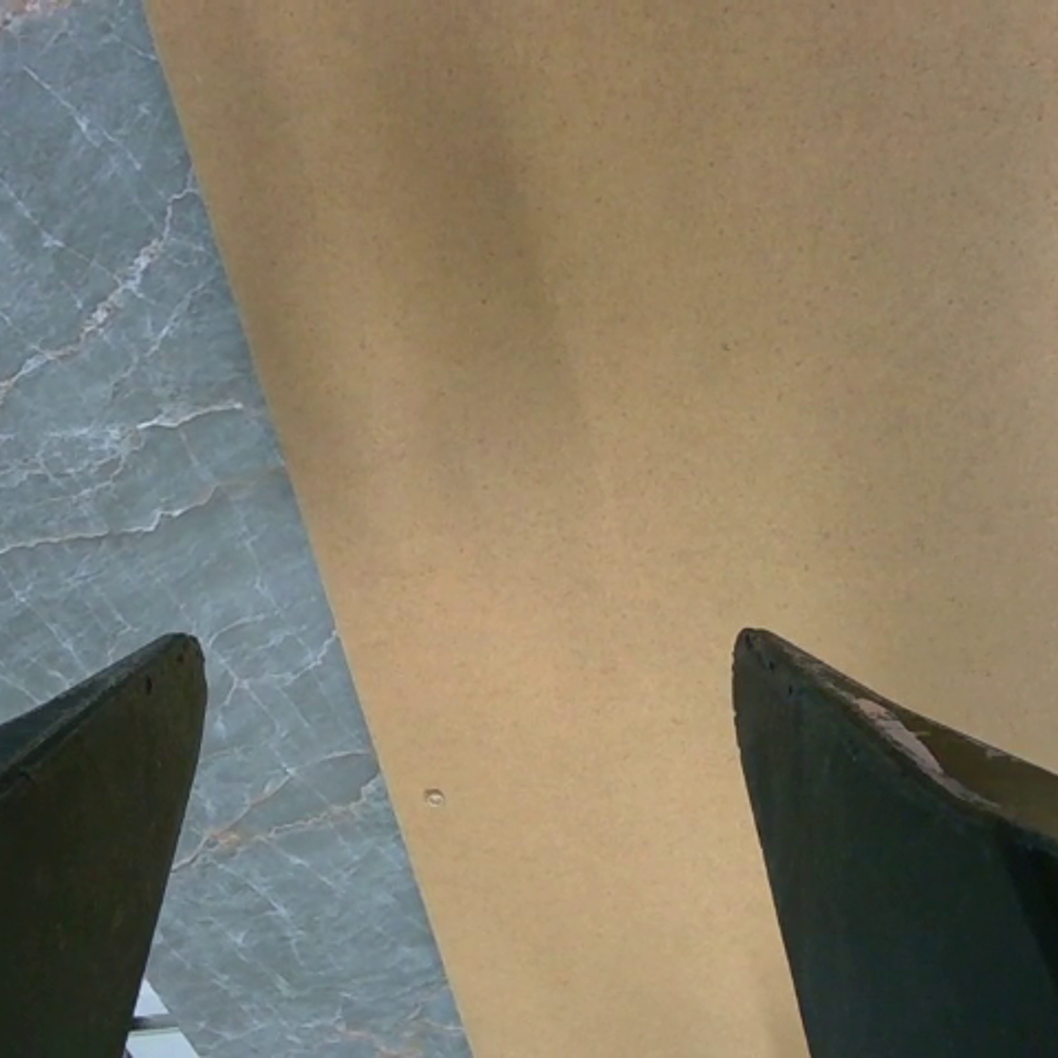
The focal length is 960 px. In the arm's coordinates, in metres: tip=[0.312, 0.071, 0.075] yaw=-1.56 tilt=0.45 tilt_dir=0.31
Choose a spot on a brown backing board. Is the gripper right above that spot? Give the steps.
Brown backing board: pixel (827, 320)
Where the gripper would land: (505, 490)
Error right in the picture: about 0.061 m
Error up in the picture: about 0.038 m
Picture right, in the arm's axes = (cos(yaw), sin(yaw)) = (cos(-1.56), sin(-1.56)) = (0.011, -1.000)
Picture up, in the arm's axes = (-sin(yaw), cos(yaw)) = (1.000, 0.011)
Move = error right * picture right + error up * picture up = 0.061 * (0.011, -1.000) + 0.038 * (1.000, 0.011) = (0.039, -0.061) m
Target = tip + move = (0.312, 0.071) + (0.039, -0.061) = (0.351, 0.010) m
Distance to move = sqrt(0.039^2 + (-0.061)^2) = 0.072 m
Lined up (within 0.02 m)? 0.072 >= 0.02, so no
